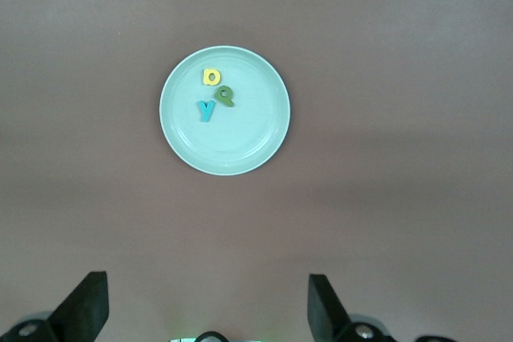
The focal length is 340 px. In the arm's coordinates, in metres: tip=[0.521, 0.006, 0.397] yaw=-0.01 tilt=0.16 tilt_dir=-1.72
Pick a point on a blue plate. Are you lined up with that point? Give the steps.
Blue plate: pixel (223, 130)
Where the gripper would land: (229, 128)
Gap right in the picture ~ -0.010 m
Gap up in the picture ~ -0.003 m
Picture right, in the arm's axes = (cos(yaw), sin(yaw)) = (cos(-0.01), sin(-0.01)) = (1.000, -0.010)
Picture up, in the arm's axes = (-sin(yaw), cos(yaw)) = (0.010, 1.000)
Move = gap right * picture right + gap up * picture up = -0.010 * (1.000, -0.010) + (-0.003) * (0.010, 1.000) = (-0.010, -0.003) m
Target = tip + move = (0.521, 0.006) + (-0.010, -0.003) = (0.511, 0.003) m
Distance to move = sqrt((-0.010)**2 + (-0.003)**2) = 0.010 m
Lined up (within 0.02 m)? 0.010 < 0.02, so yes
